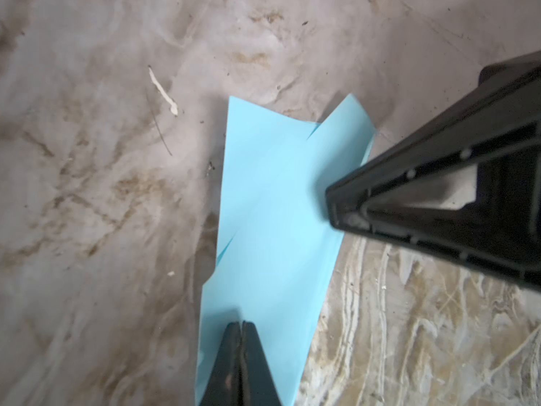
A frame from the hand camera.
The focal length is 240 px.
Operator: Should the camera pan right to bring the small white scrap at (169, 100) to the centre of the shot?
Robot: no
Operator: Would the small white scrap at (169, 100) appear on the right or left if this photo were shown unmirrored?
Robot: left
